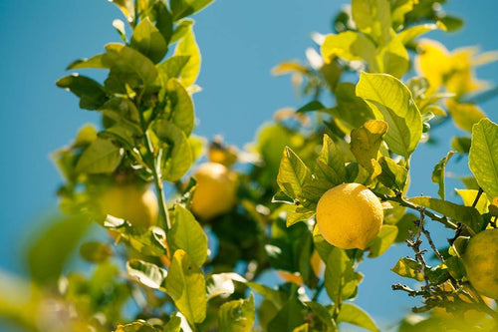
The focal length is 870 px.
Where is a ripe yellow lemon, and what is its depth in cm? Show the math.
Pixel: (349, 215)
Edges: (317, 217), (382, 214)
Span in pixels = sqrt((382 - 317)^2 + (217 - 214)^2) = 65 px
Real span ≈ 5.9 cm
Depth = focal length * real span / span in pixels = 870 * 5.9 / 65 = 79.0 cm
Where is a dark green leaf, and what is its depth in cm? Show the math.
Pixel: (187, 287)
Edges: (176, 250), (197, 322)
Span in pixels = sqrt((197 - 176)^2 + (322 - 250)^2) = 75 px
Real span ≈ 7.7 cm
Depth = focal length * real span / span in pixels = 870 * 7.7 / 75 = 89.3 cm
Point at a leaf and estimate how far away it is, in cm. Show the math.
Pixel: (392, 111)
Edges: (372, 74), (414, 149)
Span in pixels = sqrt((414 - 372)^2 + (149 - 74)^2) = 86 px
Real span ≈ 8.2 cm
Depth = focal length * real span / span in pixels = 870 * 8.2 / 86 = 83.0 cm
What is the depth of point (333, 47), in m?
1.088
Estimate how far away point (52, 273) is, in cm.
49.3
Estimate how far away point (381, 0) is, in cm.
104.9
